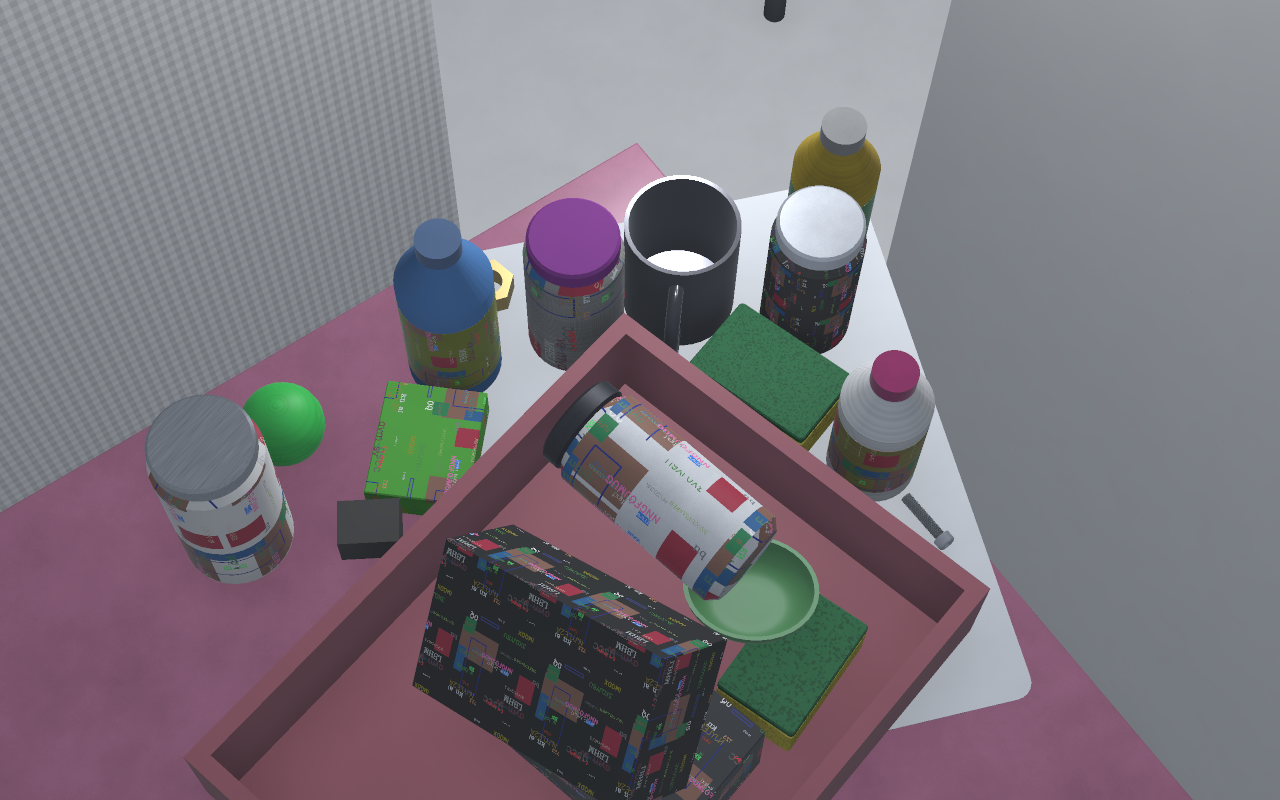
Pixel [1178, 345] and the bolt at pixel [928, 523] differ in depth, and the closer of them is the bolt at pixel [928, 523].
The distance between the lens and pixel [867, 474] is 127 cm.
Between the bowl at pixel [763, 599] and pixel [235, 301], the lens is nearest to the bowl at pixel [763, 599].
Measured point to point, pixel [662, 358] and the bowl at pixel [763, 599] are 17 cm apart.
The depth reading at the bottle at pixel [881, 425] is 122 cm.
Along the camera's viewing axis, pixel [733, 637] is 118 cm out.
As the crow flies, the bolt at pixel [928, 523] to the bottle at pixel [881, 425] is 10 cm.
